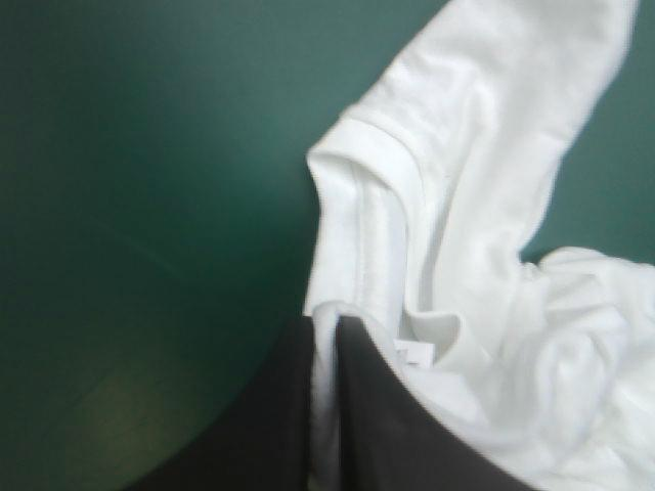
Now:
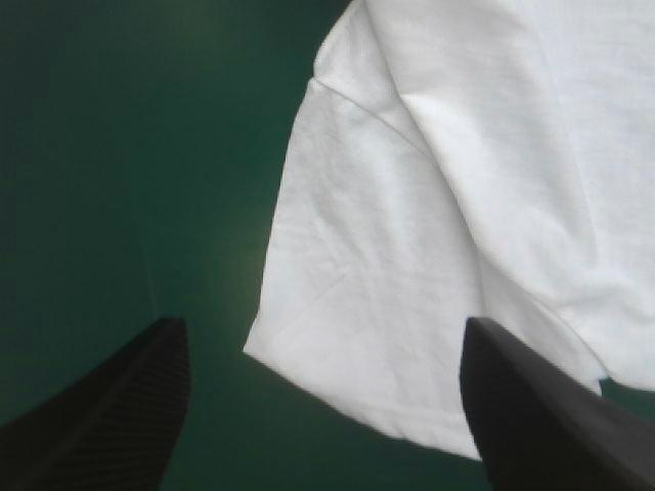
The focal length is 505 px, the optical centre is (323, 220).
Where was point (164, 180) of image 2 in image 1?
out of view
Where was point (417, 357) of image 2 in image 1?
out of view
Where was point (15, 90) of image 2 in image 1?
out of view
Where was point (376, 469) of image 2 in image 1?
out of view
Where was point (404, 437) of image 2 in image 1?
out of view
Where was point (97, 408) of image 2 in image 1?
on the gripper
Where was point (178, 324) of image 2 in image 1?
on the gripper
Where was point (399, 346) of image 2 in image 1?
out of view
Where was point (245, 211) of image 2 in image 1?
out of view
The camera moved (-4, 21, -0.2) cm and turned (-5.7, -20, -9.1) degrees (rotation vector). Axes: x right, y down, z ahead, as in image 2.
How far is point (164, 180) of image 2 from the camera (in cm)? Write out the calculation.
Match in image 1: out of view, so can't triangulate
Estimated depth ≈ 29.4 cm
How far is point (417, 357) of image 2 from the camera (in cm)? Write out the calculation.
Match in image 1: out of view, so can't triangulate
Estimated depth ≈ 25.8 cm
